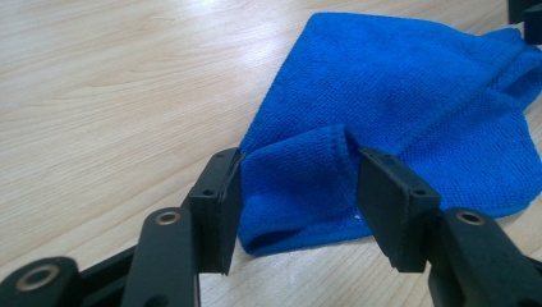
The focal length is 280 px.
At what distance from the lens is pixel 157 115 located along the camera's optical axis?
18.1 centimetres

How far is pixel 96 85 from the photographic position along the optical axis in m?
0.197

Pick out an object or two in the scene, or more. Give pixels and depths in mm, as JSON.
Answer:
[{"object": "cloth", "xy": [395, 96], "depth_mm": 134}]

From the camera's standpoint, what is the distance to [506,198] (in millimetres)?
119

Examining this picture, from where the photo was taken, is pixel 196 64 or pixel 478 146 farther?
pixel 196 64

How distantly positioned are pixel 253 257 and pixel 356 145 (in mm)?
70

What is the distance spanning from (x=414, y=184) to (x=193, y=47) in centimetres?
20.5

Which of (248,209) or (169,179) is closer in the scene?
(248,209)

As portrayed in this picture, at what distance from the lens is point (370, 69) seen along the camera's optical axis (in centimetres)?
14.3

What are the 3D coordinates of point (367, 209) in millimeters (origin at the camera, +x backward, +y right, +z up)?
(-87, 30, -17)

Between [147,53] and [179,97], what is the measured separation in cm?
6.1

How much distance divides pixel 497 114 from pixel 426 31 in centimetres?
6.8

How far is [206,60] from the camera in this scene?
214 millimetres

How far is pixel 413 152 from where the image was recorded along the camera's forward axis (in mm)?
135

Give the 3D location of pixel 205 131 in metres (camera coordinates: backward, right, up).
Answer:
(-0.174, -0.042, 0.014)

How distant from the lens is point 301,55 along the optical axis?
0.527 ft

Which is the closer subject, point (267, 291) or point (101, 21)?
point (267, 291)

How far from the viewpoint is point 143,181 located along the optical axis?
0.500 ft
